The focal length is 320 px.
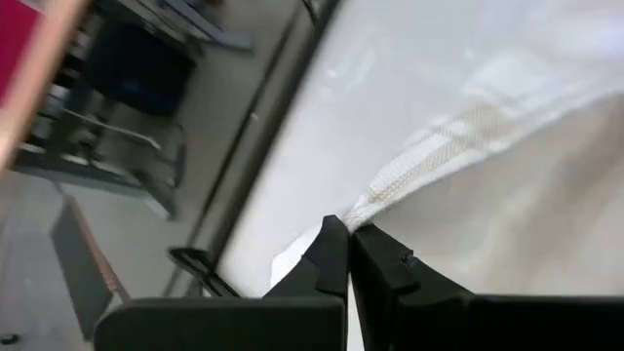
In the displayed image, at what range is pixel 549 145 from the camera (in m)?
0.31

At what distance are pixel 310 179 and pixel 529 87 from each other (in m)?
0.28

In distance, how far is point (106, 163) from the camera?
2.59 metres

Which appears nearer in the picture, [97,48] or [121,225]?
[97,48]

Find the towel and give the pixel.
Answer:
(362, 210)

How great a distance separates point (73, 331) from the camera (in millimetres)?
2210

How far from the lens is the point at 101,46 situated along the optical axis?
1818 millimetres

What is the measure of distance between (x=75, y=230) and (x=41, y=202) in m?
0.94

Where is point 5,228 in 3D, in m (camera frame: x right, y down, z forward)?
(-3.387, 0.542, 3.427)

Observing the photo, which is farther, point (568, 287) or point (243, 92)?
point (243, 92)

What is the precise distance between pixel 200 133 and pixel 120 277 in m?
1.10

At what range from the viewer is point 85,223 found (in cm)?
254.2

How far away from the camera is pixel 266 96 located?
1.81m

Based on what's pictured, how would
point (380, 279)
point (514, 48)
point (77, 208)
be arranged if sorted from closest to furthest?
point (380, 279)
point (514, 48)
point (77, 208)

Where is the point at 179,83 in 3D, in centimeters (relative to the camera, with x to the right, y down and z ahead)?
(-95.9, -68.2, 223.7)

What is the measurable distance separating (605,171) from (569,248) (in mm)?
77

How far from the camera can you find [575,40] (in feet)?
1.06

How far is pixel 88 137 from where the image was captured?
92.01 inches
